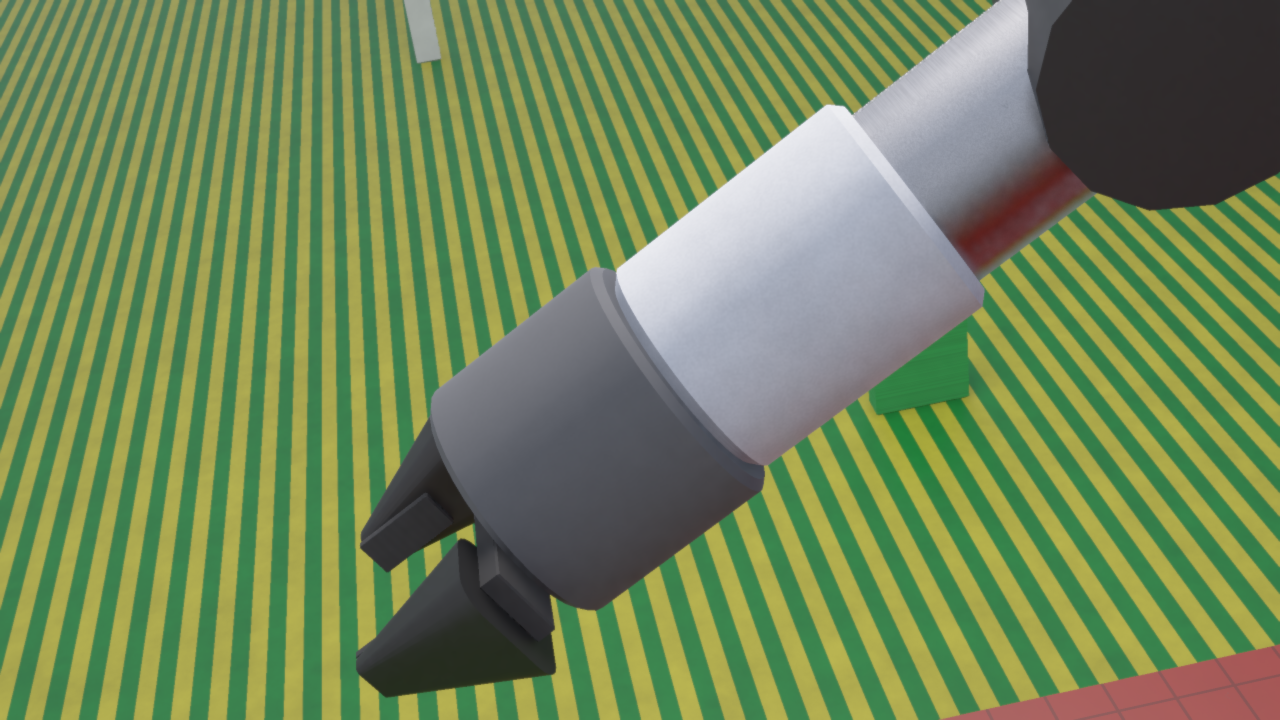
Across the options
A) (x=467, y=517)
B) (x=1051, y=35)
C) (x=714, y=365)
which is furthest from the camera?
(x=467, y=517)

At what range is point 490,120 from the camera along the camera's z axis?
3.090 metres

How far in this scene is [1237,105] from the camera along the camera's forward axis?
36.1cm

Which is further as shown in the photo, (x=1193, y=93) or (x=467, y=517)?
(x=467, y=517)

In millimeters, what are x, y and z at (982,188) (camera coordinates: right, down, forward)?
(79, -40, 374)

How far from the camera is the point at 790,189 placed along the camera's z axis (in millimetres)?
381

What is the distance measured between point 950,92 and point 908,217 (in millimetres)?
32

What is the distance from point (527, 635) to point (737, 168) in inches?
95.40

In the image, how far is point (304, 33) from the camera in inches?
144.04

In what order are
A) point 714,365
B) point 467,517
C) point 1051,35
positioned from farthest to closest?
point 467,517, point 714,365, point 1051,35

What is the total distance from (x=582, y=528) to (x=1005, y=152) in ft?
0.433

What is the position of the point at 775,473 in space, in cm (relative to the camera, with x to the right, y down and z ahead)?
(16.8, 14.1, 201.4)

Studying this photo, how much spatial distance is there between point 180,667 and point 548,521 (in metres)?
1.574

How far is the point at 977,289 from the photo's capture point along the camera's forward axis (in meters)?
0.387

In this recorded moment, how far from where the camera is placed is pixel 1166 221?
242.3cm

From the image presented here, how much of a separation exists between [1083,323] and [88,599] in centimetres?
134.1

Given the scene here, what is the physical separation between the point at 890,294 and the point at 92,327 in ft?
7.850

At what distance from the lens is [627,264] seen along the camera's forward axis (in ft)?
1.327

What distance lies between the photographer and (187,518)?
209.7 cm

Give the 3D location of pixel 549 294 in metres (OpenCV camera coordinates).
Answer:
(-0.138, -0.100, 2.479)

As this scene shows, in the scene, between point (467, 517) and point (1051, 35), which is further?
point (467, 517)

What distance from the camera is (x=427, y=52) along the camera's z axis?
3.386 metres
